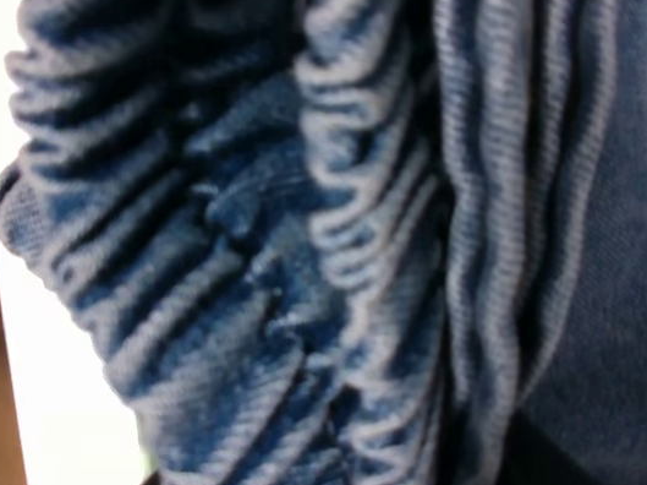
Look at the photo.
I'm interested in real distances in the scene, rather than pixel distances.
From point (x=23, y=315) to point (x=61, y=347) it is 1.5 cm.
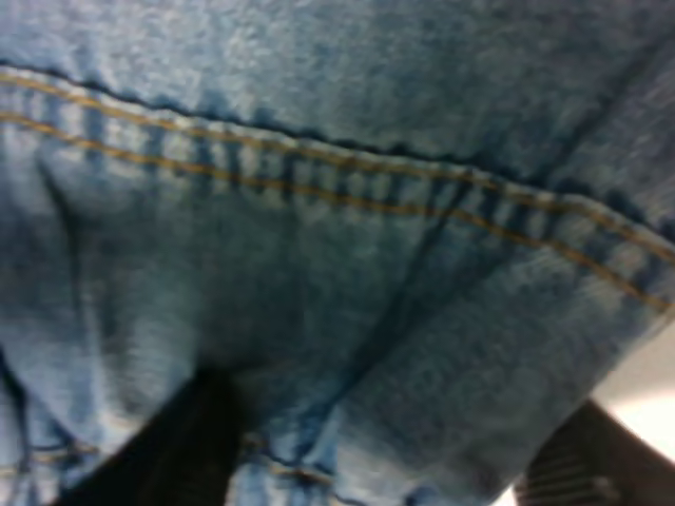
From point (x=70, y=279) to point (x=79, y=97) it is 3.1 cm.
